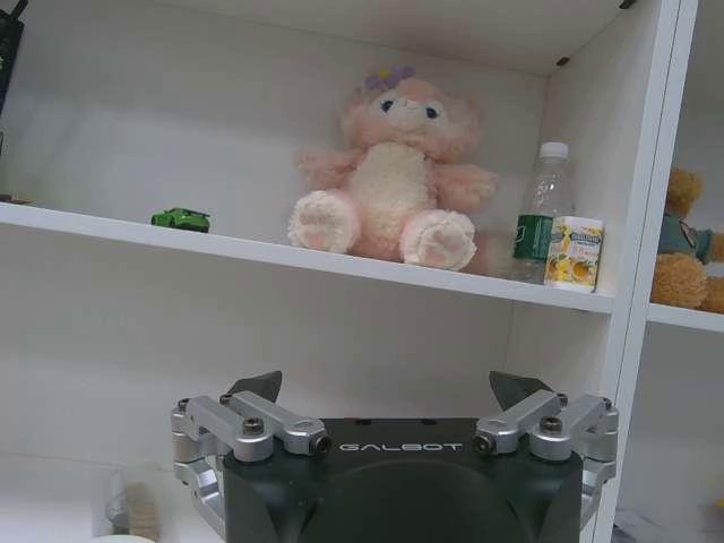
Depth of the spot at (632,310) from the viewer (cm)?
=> 44.6
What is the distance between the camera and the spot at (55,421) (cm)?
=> 63.9
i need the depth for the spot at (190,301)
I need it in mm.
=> 648
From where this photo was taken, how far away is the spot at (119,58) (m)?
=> 0.628
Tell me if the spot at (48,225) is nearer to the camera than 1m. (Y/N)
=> Y
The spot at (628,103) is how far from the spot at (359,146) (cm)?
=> 30.7
